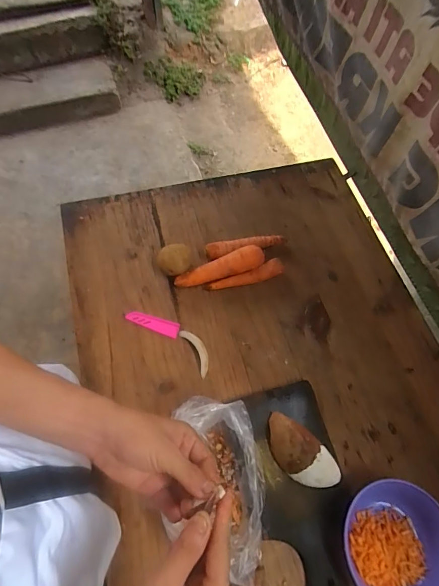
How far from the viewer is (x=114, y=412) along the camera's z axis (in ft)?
1.178

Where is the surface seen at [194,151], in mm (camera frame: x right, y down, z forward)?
(-143, -801, 2051)

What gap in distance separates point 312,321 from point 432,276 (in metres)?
0.462

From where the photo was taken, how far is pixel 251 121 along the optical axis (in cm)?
235.7

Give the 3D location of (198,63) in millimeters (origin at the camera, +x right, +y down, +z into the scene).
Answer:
(-142, -1567, 2437)

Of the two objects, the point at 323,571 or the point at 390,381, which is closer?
the point at 323,571

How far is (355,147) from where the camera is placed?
1114 mm

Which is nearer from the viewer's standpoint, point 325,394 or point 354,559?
point 354,559

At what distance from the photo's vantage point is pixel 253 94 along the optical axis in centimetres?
242.6

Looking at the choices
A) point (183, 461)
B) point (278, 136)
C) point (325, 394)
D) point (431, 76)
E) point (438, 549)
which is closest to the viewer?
point (183, 461)

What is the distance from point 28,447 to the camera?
1.242 ft

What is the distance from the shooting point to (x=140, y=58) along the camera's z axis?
222.0 centimetres

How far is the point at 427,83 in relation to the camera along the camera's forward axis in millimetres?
761

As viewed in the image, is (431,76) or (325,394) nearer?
(325,394)

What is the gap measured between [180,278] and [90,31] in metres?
2.232

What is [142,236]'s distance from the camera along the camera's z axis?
708mm

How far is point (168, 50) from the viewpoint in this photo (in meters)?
2.237

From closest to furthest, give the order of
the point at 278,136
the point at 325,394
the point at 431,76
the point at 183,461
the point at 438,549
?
1. the point at 183,461
2. the point at 438,549
3. the point at 325,394
4. the point at 431,76
5. the point at 278,136

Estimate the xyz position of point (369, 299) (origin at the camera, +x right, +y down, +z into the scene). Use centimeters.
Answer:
(28.8, 1.2, 71.9)

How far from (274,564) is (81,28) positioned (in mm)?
2692

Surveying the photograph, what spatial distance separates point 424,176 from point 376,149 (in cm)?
19.5

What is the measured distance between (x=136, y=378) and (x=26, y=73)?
7.491 feet

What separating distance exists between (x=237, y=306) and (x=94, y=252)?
0.285 m
